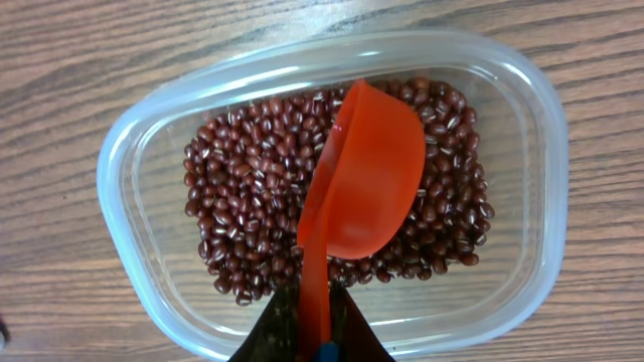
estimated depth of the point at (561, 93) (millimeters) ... 162
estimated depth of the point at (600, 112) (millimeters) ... 163
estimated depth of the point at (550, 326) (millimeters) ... 205
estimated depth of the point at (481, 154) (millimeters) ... 174
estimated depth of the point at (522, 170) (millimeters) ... 175
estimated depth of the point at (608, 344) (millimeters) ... 206
